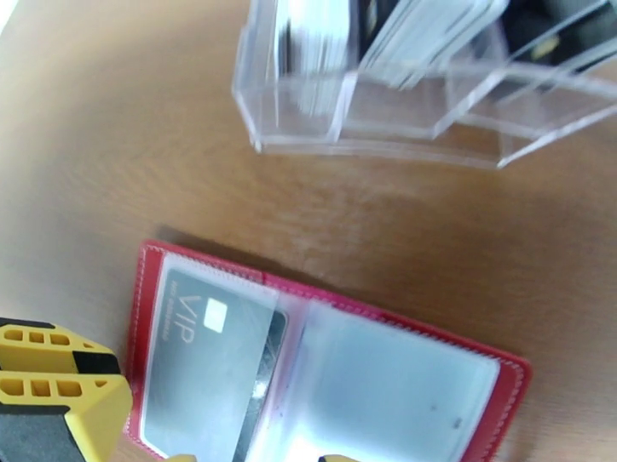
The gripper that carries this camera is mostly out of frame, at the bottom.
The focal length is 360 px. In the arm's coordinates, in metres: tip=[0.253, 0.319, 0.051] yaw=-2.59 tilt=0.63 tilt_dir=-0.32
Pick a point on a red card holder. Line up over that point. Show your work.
Red card holder: at (511, 383)
Spot straight below the gripper: (323, 413)
Gap right in the image ~ 0.069 m
Gap up in the image ~ 0.014 m
Image right, in the arm's axes = (cos(yaw), sin(yaw)) = (cos(-2.59), sin(-2.59)) = (-0.852, -0.524)
Image up, in the arm's axes = (-sin(yaw), cos(yaw)) = (0.524, -0.852)
Move = gap right * image right + gap up * image up = 0.069 * (-0.852, -0.524) + 0.014 * (0.524, -0.852) = (-0.051, -0.048) m
New position = tip + move = (0.253, 0.319) + (-0.051, -0.048) = (0.202, 0.271) m
Distance to move = sqrt((-0.051)**2 + (-0.048)**2) = 0.070 m
Lined up to begin with (within 0.02 m)? 0.070 >= 0.02, so no
